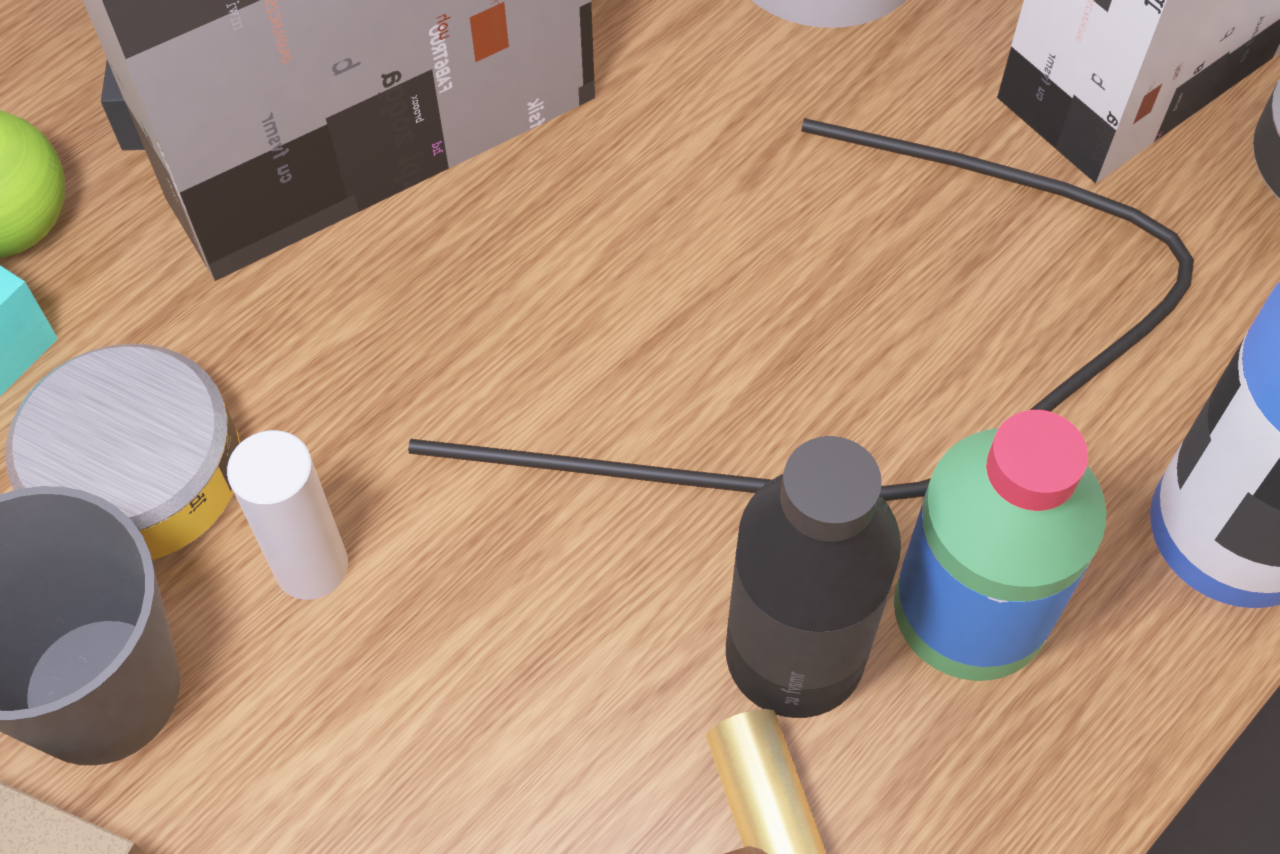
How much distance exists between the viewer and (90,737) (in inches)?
22.59

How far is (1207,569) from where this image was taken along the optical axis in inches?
24.80

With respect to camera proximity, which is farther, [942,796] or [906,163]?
[906,163]

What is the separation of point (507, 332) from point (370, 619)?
139mm

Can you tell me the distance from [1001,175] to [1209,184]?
93 mm

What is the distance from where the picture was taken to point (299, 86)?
0.652m

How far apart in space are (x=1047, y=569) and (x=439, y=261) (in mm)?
305

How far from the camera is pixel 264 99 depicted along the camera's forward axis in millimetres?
647

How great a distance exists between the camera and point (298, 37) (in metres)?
0.631

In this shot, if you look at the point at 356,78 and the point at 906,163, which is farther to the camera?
the point at 906,163

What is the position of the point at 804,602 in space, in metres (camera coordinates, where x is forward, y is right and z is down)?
(0.532, 0.053, 0.056)

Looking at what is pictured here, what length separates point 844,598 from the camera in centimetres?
53.1

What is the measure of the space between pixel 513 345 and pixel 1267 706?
948mm

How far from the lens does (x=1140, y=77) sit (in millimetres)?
681

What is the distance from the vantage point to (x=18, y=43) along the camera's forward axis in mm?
782

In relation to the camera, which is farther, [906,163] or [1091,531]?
[906,163]

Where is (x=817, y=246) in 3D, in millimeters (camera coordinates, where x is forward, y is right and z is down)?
(725, 77, -79)
